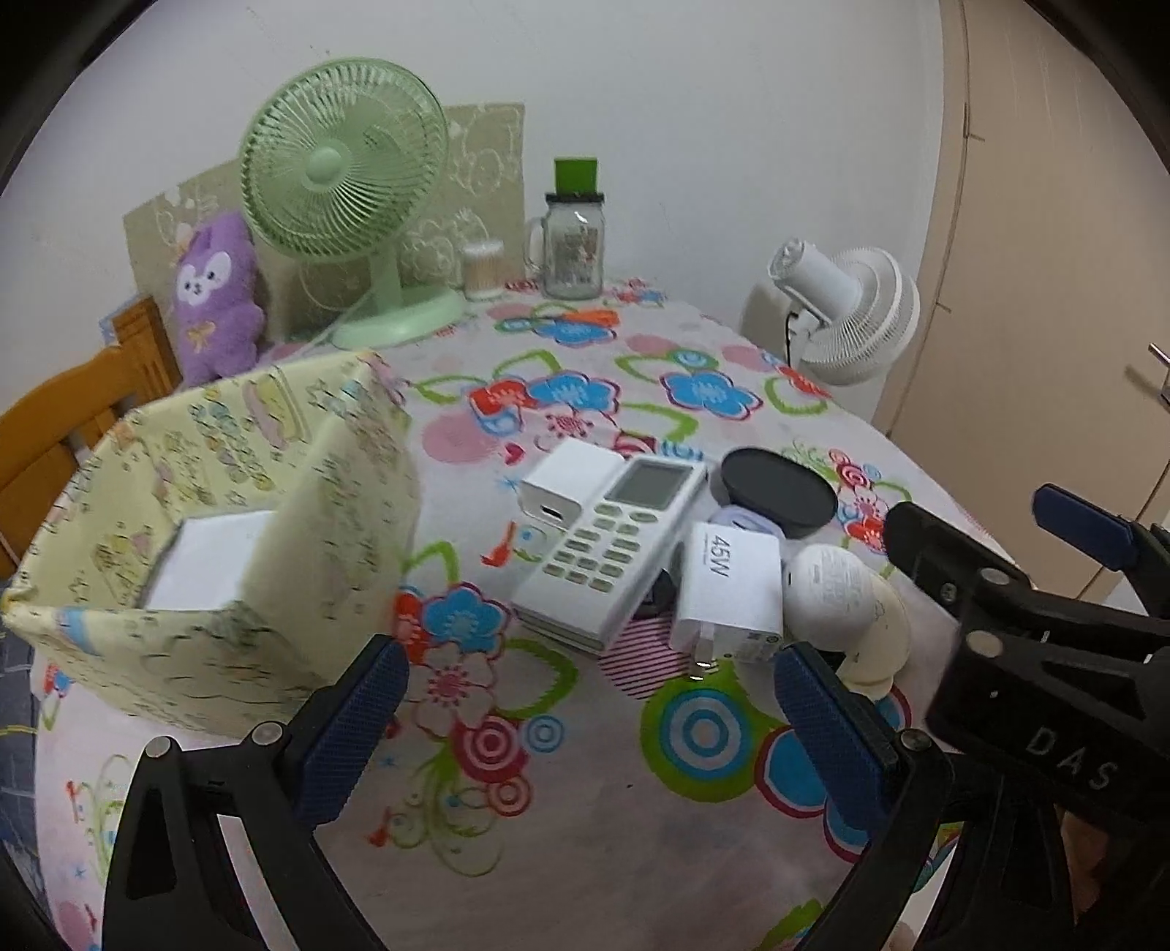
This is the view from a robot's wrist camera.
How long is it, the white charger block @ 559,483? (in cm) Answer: 5.3 cm.
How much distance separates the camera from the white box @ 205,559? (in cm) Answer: 19.9 cm.
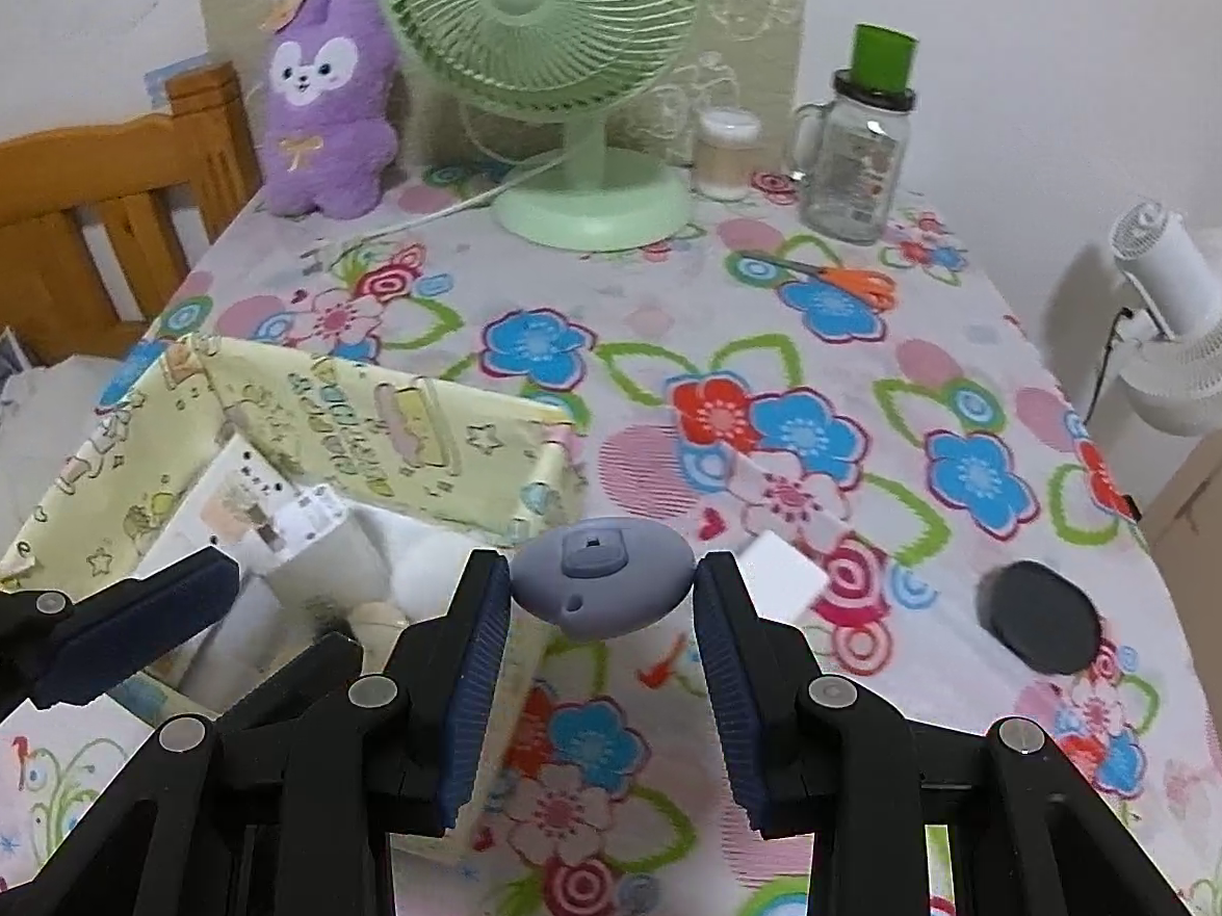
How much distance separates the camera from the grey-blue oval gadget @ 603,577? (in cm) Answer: 11.8 cm.
